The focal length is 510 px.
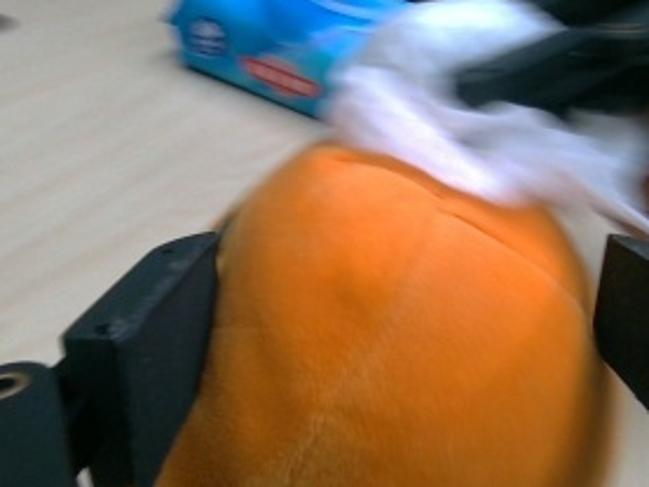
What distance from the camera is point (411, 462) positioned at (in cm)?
7.5

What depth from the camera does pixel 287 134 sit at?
341mm

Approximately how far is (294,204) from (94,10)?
44.4cm

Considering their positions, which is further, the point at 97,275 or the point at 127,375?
the point at 97,275

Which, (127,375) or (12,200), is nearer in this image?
(127,375)

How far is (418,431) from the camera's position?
76 millimetres

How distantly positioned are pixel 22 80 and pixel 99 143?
0.094 meters

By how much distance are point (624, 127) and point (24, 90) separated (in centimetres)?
35.4

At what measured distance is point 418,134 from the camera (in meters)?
0.107

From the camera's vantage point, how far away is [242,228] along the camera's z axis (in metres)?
0.096

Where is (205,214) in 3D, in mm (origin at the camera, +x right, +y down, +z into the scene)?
(-62, -16, 273)

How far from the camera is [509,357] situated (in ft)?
0.311

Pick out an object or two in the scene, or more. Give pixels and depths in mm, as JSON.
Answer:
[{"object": "wipe", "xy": [453, 125], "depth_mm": 108}, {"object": "ball", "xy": [394, 347], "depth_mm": 78}]

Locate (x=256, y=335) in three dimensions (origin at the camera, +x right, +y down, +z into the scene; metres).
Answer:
(-0.011, 0.015, 0.084)

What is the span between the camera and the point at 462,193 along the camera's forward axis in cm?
10.5

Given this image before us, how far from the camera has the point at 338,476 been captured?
7.5cm

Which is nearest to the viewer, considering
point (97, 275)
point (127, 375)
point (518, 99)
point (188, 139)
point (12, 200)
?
point (127, 375)
